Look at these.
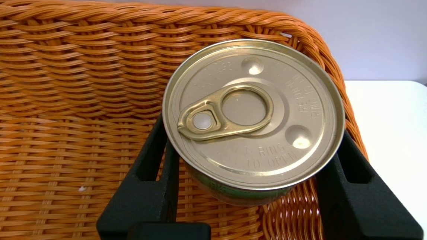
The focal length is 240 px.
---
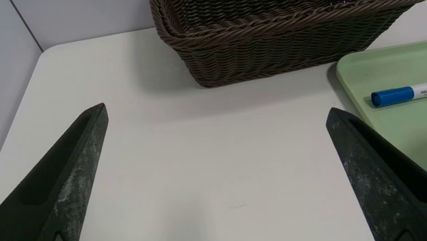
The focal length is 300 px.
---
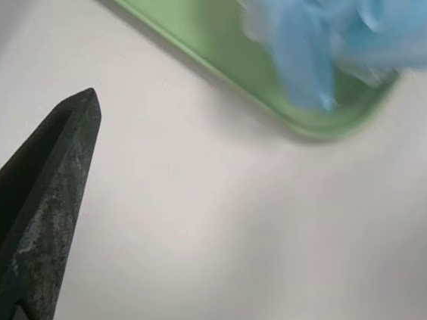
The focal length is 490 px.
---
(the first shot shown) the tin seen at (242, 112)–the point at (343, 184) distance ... 4 centimeters.
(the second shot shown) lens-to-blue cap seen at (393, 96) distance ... 33 centimeters.
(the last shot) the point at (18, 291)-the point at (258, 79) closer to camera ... The point at (18, 291).
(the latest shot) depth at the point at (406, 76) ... 26 centimeters.
